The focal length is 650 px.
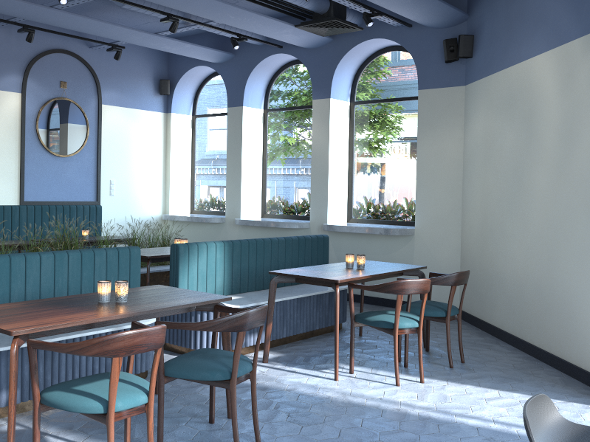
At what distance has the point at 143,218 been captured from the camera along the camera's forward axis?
1051cm

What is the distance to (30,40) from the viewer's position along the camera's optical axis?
27.0 feet

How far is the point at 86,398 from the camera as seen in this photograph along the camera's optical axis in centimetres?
292

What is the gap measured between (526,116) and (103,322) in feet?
14.3

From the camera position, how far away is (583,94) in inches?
204

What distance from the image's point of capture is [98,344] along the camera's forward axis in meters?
2.81

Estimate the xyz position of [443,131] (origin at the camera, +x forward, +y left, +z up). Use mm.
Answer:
(7775, -1748, 1055)

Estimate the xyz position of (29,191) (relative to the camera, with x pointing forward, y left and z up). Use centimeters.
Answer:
(893, 367, 41)

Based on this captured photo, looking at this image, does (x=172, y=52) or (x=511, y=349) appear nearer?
(x=511, y=349)

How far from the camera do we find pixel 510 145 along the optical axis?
21.1ft

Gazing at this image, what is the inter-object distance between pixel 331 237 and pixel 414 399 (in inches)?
171

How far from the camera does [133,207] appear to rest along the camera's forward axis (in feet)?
33.9

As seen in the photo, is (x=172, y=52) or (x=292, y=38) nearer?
(x=292, y=38)

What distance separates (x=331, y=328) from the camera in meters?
6.68

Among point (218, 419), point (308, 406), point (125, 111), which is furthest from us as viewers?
point (125, 111)

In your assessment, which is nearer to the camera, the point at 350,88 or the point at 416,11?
the point at 416,11

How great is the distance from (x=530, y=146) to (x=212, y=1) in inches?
141

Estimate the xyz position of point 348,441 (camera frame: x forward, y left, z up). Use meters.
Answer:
(3.77, -0.30, -1.25)

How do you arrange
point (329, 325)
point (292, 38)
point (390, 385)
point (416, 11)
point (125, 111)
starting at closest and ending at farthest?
1. point (390, 385)
2. point (329, 325)
3. point (416, 11)
4. point (292, 38)
5. point (125, 111)

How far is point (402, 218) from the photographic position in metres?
8.69

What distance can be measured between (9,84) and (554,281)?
7.12 metres

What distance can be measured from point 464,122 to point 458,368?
324cm

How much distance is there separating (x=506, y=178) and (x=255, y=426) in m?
3.98
